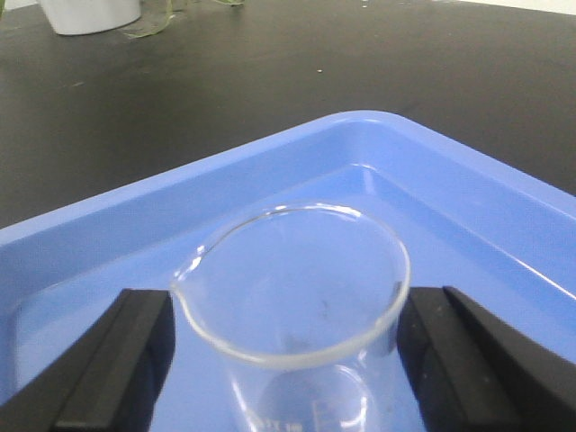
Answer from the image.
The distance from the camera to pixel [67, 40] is 64.8 cm.
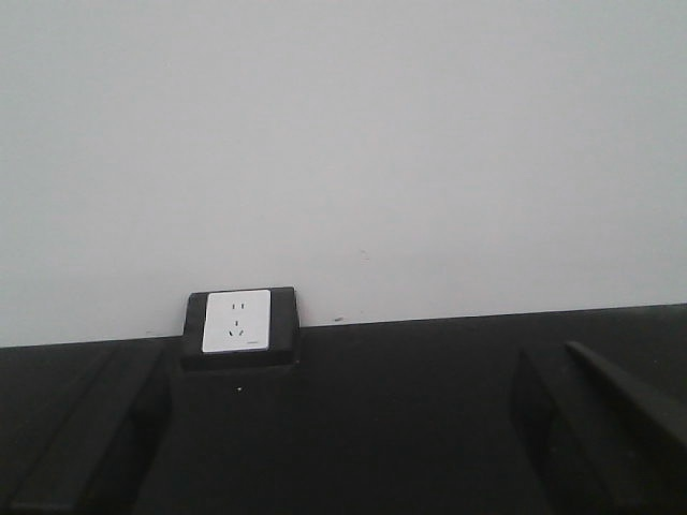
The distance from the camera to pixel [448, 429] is 56.3 cm.
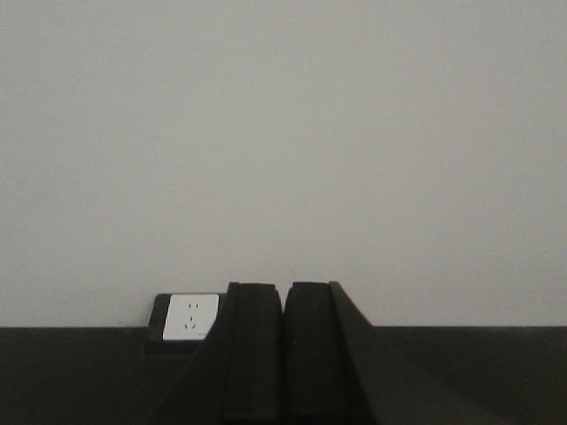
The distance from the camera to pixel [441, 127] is 76.3 cm.
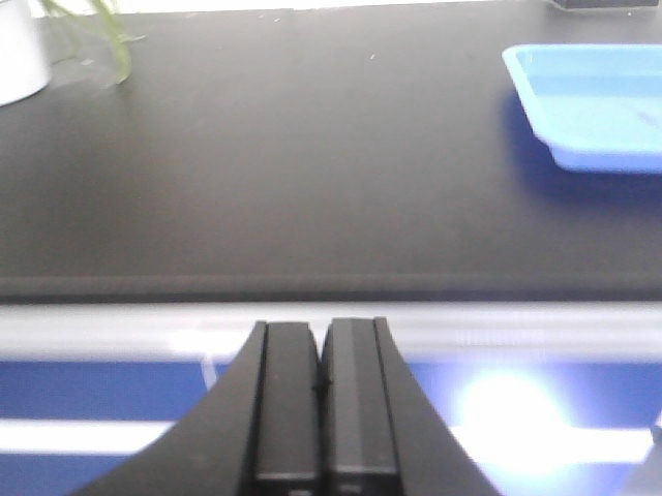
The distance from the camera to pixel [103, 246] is 36.9 cm.
